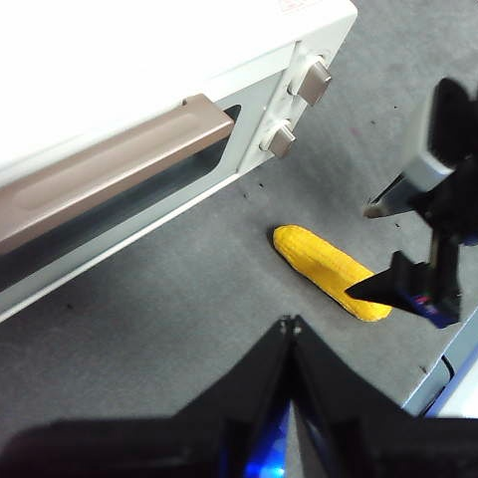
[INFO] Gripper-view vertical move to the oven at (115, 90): up
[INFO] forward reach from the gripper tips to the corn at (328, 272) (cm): 28.6
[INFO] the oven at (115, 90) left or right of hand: left
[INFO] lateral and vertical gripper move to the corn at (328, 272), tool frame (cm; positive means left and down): (-3.5, 10.8)
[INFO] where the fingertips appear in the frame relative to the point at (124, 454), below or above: above
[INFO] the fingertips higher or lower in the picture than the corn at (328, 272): lower
